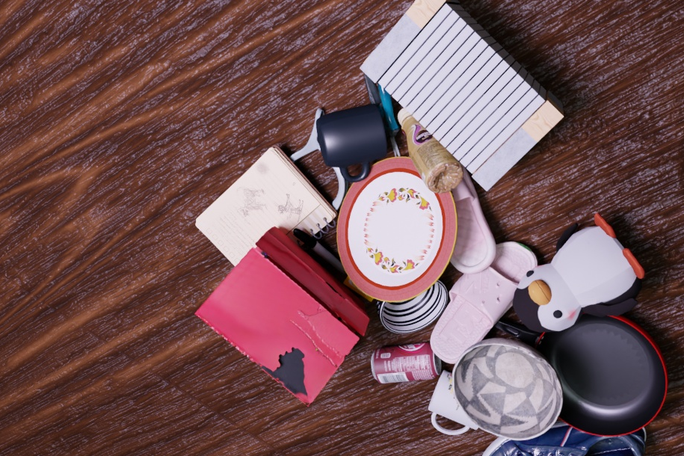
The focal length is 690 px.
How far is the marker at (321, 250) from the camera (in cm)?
116.8
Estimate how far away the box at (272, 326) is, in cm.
103.1
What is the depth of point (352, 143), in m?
1.034
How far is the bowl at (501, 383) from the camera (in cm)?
110.9
